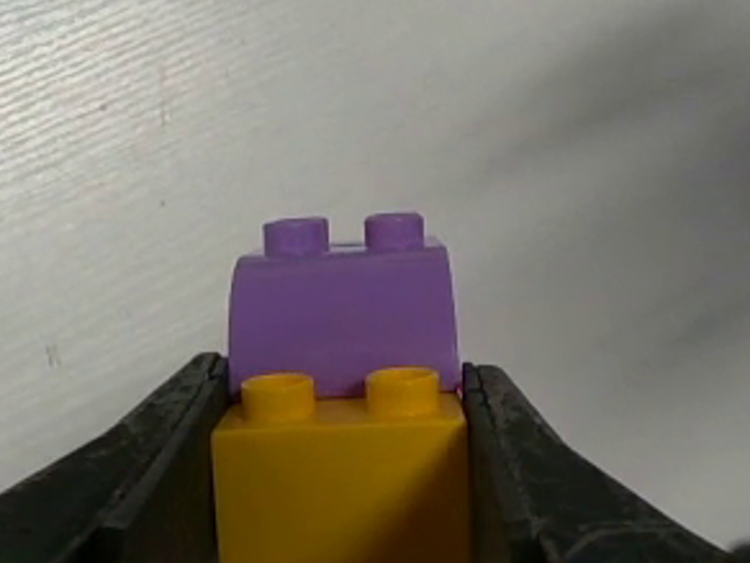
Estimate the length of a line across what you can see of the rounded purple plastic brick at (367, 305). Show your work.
Real size ≈ 3.1 cm
Opposite edges: (229, 305), (453, 305)
Size in the image = 453 - 229 = 224 px
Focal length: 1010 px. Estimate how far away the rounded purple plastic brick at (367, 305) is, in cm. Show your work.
Depth = focal length × real size / size in the image = 1010 × 3.1 / 224 = 14.0 cm
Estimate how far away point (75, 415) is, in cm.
30.7
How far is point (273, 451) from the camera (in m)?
0.122
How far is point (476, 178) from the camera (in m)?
0.359
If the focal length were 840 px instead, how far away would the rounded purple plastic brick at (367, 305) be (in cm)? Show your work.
Depth = focal length × real size / size in the image = 840 × 3.1 / 224 = 11.6 cm
